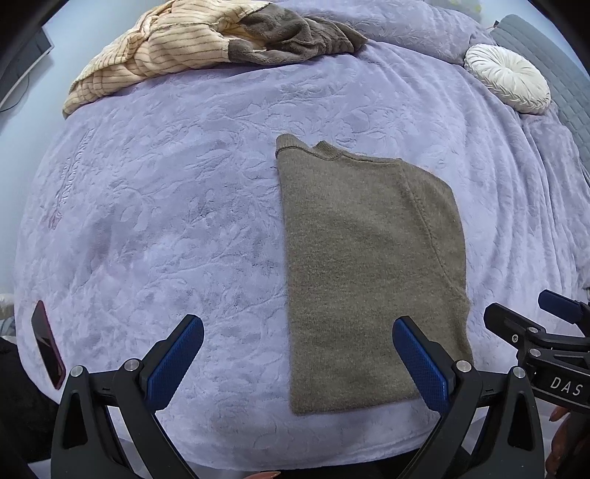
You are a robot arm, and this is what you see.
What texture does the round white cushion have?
Pleats radiating from the center
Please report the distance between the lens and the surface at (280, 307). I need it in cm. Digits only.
23.3
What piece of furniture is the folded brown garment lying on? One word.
Bed
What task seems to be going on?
Someone seems to be folding clothes using hand-held grippers.
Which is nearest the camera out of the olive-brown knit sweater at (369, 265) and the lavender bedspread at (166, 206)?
olive-brown knit sweater
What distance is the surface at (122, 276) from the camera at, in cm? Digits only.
23.4
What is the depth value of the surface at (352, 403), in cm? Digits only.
17.2
